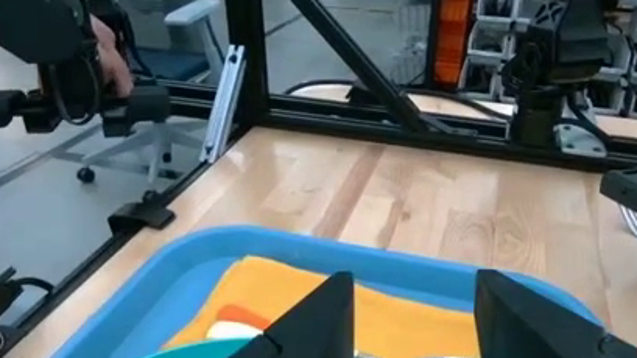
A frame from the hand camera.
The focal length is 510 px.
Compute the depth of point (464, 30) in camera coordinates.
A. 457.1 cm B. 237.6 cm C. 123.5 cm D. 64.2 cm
B

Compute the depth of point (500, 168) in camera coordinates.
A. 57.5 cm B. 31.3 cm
A

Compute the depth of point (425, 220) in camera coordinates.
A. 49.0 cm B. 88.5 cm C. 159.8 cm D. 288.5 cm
A

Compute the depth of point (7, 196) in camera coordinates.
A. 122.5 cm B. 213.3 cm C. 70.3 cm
B

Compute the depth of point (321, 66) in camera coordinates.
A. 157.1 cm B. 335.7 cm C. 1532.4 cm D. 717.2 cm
B

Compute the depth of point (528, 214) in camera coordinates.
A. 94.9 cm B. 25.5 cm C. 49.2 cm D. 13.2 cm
C

